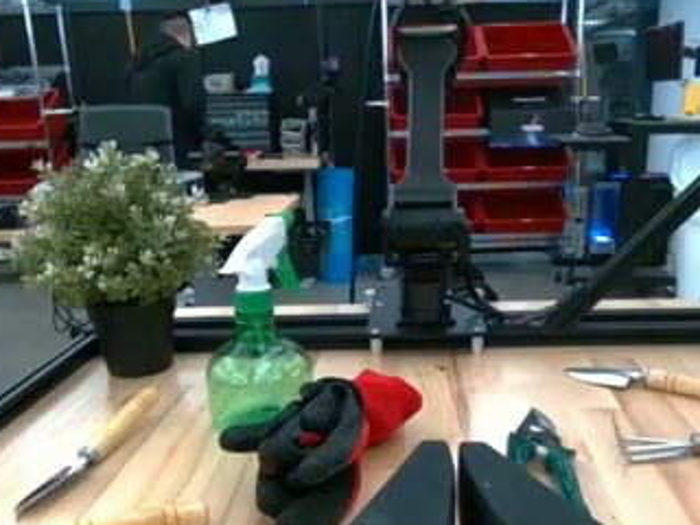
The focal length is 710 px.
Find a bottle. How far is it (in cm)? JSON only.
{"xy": [259, 368], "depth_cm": 52.0}
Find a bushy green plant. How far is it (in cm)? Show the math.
Pixel: (112, 248)
Endpoints: (28, 226), (198, 220)
Size in the image = √((198 - 28)² + (226 - 220)²) = 170 px
True size ≈ 14.7 cm
Depth = focal length · true size / size in the image = 710 · 14.7 / 170 = 61.4 cm
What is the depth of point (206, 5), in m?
4.604
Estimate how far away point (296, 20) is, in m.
4.611
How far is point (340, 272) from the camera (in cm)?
428.2
